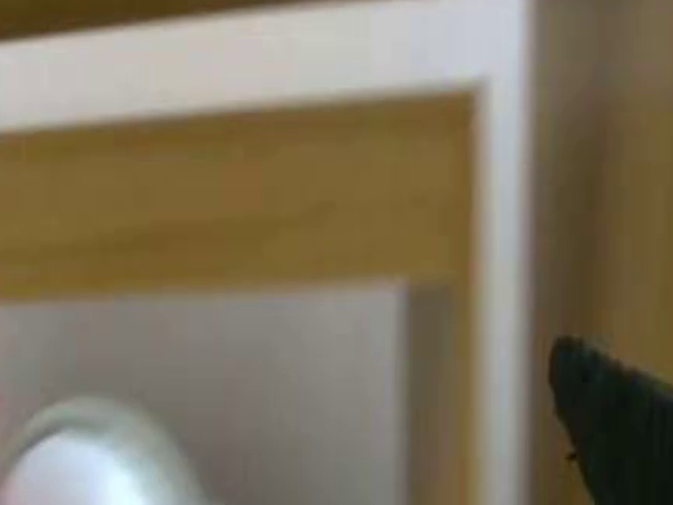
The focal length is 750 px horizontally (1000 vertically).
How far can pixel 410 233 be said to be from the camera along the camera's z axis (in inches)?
18.01

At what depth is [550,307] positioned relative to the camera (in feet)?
2.04

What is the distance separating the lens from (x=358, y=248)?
0.46 metres

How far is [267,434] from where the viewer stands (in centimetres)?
100.0

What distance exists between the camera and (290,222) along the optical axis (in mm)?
465
